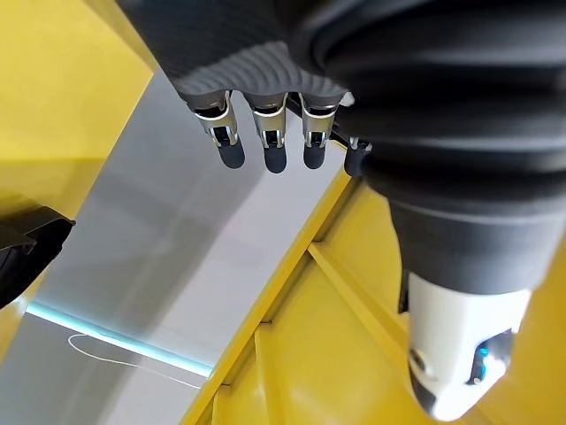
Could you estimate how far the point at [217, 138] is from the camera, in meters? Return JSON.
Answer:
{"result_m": 0.157}
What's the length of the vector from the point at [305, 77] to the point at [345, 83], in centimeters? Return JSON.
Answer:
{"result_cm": 2.6}
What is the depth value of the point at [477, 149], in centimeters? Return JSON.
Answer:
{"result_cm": 4.6}
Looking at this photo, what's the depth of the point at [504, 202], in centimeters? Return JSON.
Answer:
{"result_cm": 4.6}
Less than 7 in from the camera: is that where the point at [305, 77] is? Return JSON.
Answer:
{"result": true}
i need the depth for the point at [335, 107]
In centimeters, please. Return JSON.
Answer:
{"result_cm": 14.7}
